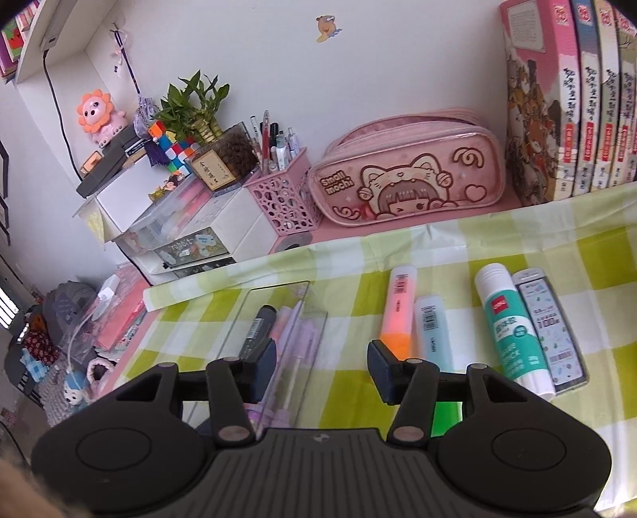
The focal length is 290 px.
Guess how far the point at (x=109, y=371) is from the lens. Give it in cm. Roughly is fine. Around 64 centimeters
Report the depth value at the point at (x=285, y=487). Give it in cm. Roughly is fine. Around 4 centimeters
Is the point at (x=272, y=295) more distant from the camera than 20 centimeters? Yes
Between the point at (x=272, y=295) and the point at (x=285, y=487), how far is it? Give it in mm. Around 314 millimeters
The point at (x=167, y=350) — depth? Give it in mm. Around 369 millimeters
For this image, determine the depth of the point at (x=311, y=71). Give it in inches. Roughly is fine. Around 12 inches
